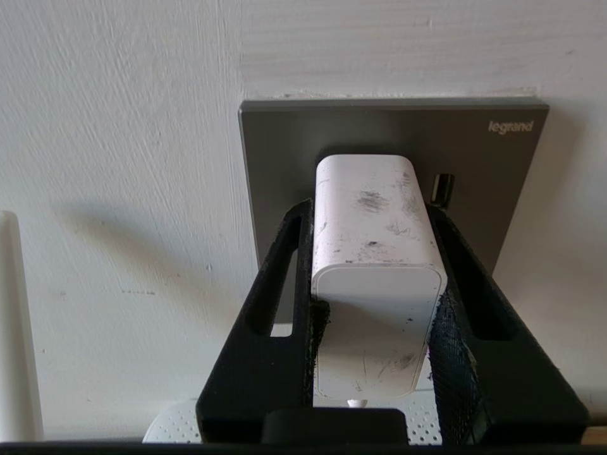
**Question:** If you stood behind the camera looking the way it points, which hand would be on the side of the dark grey square wall socket: left or right?
a) left
b) right
**Answer:** b

**Question:** In a left-to-right mirrored copy of this picture, which half holds the dark grey square wall socket: left or right?
a) right
b) left
**Answer:** b

